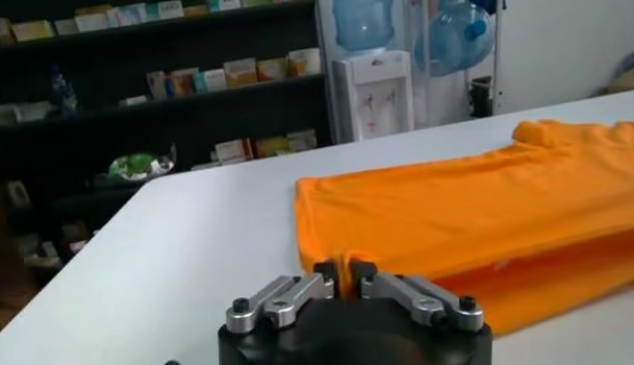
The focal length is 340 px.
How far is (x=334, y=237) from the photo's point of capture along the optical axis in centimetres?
33.7

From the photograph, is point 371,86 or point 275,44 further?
point 275,44

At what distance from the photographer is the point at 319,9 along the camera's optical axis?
1.578 m

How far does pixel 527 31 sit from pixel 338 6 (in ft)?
3.695

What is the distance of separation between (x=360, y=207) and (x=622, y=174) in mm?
288

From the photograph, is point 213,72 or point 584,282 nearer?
point 584,282

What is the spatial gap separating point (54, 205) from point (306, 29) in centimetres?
143.0

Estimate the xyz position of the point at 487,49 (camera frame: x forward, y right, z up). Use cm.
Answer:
(144.5, 72.6, 56.3)

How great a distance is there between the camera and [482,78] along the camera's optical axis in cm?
180.0

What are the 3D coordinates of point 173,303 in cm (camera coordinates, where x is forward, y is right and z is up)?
(28.8, -12.1, -10.2)

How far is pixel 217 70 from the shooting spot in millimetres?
1640

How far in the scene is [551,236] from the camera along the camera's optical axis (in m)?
0.290

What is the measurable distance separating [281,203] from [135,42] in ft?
5.328

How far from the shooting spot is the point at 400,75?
148.0cm

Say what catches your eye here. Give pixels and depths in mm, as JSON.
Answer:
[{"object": "shirt", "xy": [480, 211], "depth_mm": 344}]

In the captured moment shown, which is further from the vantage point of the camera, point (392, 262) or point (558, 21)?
point (558, 21)

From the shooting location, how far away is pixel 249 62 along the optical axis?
1.641 metres

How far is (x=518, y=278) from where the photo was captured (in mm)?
264
